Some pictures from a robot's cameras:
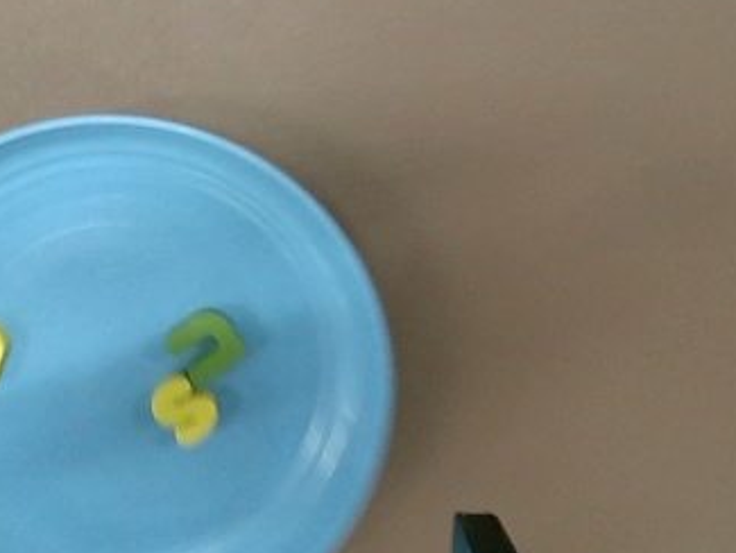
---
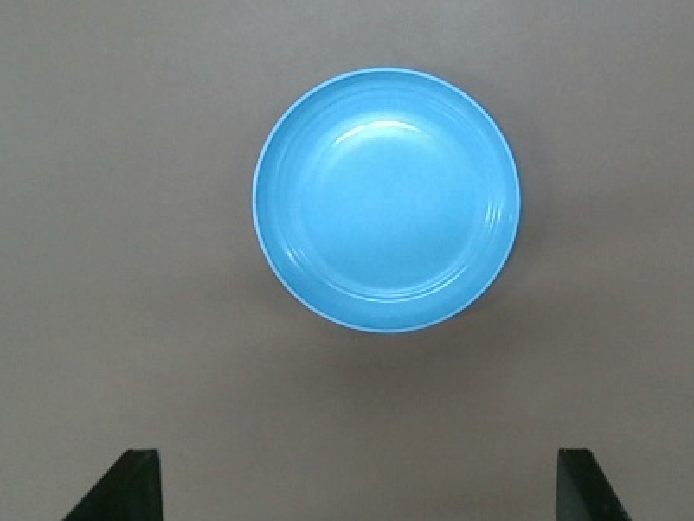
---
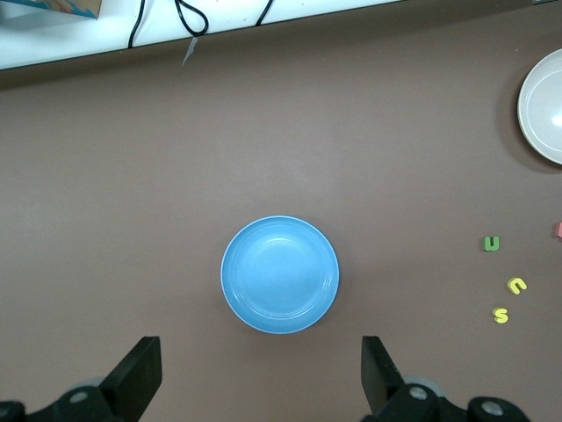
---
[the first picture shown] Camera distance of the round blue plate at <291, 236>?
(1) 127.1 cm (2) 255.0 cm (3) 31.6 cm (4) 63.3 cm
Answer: (3)
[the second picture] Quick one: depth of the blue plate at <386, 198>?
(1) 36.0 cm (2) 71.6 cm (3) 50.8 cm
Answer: (3)
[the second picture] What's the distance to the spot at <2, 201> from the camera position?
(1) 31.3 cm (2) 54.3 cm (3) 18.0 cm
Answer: (2)
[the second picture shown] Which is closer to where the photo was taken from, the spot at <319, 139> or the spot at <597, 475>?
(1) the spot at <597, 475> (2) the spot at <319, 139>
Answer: (1)
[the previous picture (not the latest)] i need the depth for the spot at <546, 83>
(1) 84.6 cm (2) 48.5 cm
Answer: (2)
